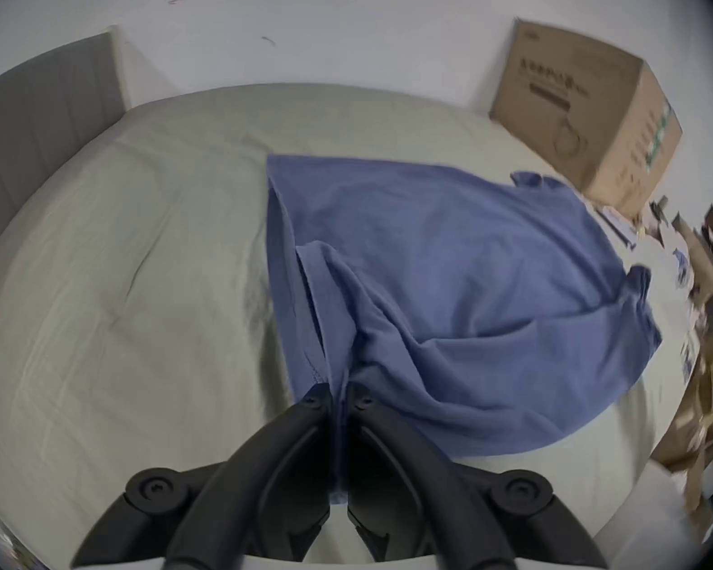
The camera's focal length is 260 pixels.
the spot at (446, 203) z-depth (mm) = 290
the spot at (182, 338) z-depth (mm) = 156
the spot at (272, 122) z-depth (mm) = 413
the spot at (408, 235) z-depth (mm) = 245
the spot at (153, 356) z-depth (mm) = 143
the spot at (240, 412) z-depth (mm) = 137
the spot at (309, 305) distance to camera (mm) = 182
measured distance the spot at (272, 122) to the spot at (240, 412) (mm) = 489
